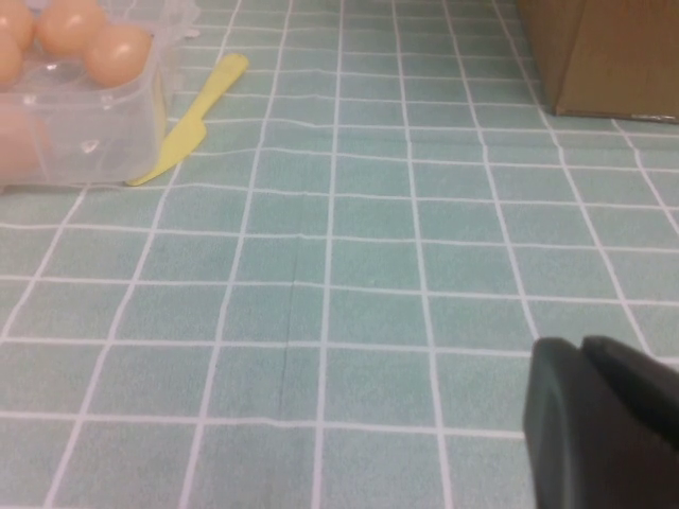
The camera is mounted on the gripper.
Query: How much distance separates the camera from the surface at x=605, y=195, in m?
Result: about 0.370 m
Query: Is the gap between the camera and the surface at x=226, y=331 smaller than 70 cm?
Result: yep
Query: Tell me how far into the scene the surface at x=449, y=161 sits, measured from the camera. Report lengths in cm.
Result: about 39.6 cm
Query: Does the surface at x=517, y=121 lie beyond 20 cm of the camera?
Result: yep
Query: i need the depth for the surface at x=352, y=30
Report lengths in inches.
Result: about 21.5 in
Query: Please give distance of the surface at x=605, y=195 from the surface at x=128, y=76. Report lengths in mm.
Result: about 312 mm
